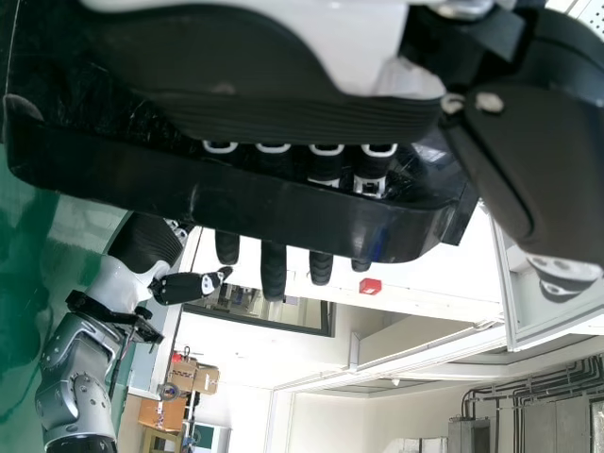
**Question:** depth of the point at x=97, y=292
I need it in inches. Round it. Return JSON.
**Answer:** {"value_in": 11}

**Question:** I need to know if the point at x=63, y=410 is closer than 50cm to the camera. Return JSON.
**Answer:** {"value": true}

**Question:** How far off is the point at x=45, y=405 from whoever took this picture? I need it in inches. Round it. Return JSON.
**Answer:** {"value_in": 8}

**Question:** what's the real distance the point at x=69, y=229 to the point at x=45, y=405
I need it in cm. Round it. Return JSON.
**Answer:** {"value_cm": 18}

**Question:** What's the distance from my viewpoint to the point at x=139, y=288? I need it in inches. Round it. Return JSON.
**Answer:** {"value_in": 12}

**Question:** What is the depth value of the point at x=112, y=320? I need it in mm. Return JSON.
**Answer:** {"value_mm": 269}

